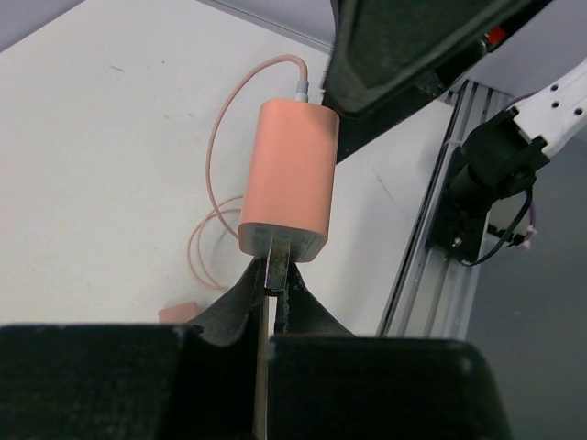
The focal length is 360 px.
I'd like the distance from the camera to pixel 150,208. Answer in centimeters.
Depth: 46.6 cm.
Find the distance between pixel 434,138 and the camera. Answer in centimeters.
About 59.4 cm.
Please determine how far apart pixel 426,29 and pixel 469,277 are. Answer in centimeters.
Somewhere around 44.8 cm.
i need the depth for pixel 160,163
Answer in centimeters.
Roughly 50.1 cm.
